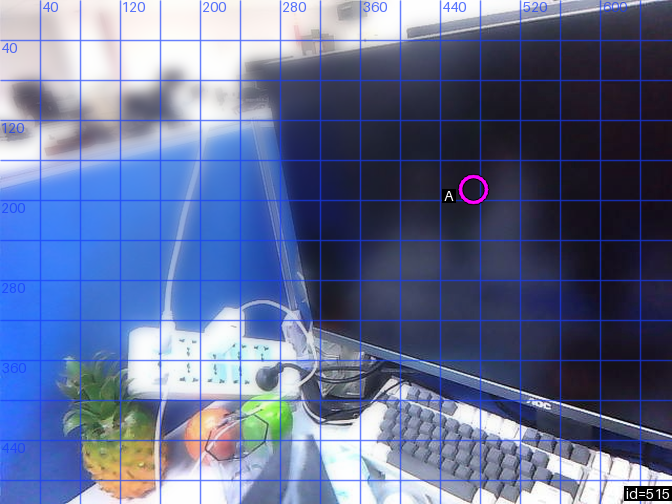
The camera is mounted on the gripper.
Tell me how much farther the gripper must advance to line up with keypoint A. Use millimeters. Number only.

332

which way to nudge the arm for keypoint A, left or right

right

